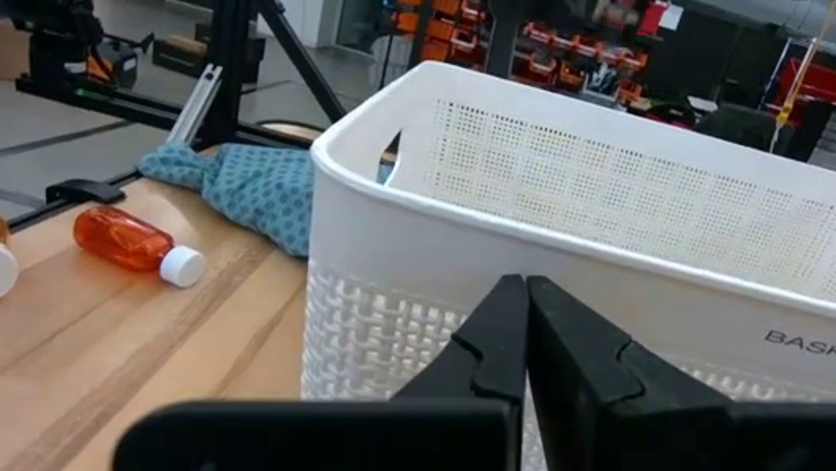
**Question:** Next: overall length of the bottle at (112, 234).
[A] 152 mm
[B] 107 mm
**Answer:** [B] 107 mm

